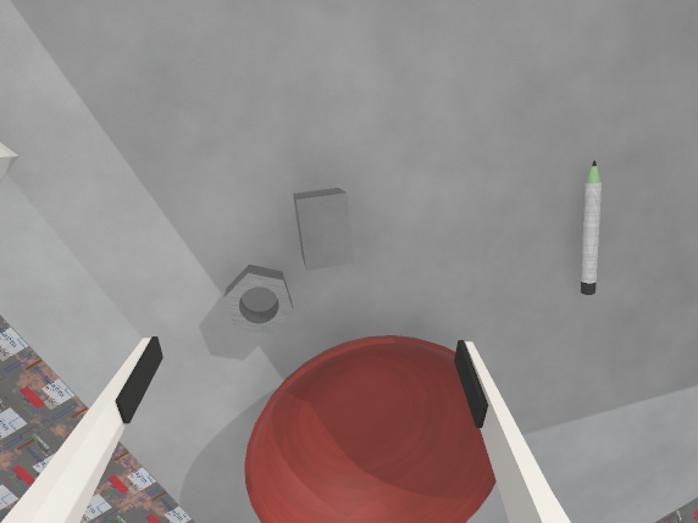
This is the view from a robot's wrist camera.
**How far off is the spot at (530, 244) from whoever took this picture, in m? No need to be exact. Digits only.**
0.31

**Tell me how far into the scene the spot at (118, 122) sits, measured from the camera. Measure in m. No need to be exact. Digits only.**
0.25

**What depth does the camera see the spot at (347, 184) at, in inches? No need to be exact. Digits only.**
11

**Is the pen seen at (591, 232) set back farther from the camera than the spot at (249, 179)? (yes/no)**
Yes

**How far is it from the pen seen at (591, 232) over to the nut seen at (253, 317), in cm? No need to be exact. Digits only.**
24

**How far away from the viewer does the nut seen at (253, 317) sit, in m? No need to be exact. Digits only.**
0.28

